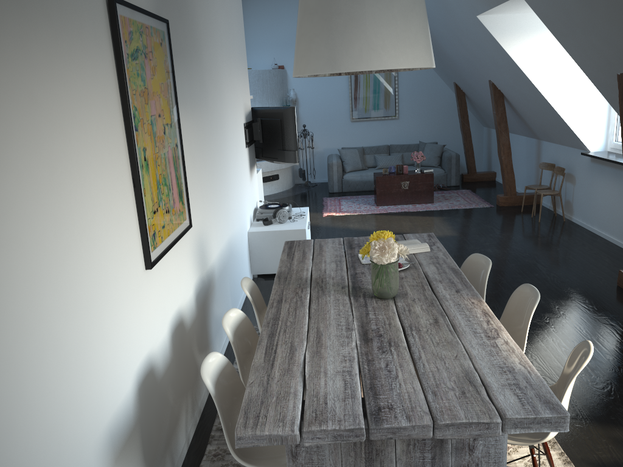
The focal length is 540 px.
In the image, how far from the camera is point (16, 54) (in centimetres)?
155

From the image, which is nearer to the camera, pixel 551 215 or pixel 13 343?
pixel 13 343

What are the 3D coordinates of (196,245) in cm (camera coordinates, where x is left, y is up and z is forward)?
(74, -8, 347)

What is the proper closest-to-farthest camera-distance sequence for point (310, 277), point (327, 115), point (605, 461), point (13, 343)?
point (13, 343)
point (605, 461)
point (310, 277)
point (327, 115)

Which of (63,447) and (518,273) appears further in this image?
(518,273)

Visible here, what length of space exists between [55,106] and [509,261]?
5.00 meters

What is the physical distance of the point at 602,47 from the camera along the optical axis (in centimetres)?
430

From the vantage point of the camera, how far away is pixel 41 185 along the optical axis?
1641mm

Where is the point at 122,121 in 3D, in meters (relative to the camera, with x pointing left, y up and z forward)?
(0.81, 0.48, 2.32)

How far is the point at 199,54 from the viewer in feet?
12.6

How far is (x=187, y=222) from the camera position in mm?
3191

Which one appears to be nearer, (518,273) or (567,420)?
(567,420)

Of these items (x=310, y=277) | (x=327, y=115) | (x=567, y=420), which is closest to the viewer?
(x=567, y=420)

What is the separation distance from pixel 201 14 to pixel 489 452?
3.45 metres

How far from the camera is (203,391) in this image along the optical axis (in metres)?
3.44

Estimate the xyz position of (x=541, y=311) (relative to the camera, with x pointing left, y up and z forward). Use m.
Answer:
(-1.90, -0.65, 4.46)

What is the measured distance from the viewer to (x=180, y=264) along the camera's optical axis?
10.1 feet

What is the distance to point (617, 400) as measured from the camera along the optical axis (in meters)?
3.19

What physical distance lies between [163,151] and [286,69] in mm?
8485

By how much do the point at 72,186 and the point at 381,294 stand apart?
163 cm

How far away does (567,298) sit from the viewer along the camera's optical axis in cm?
469

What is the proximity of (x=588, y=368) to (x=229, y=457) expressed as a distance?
7.83 ft

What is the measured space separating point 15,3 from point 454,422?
1875 millimetres
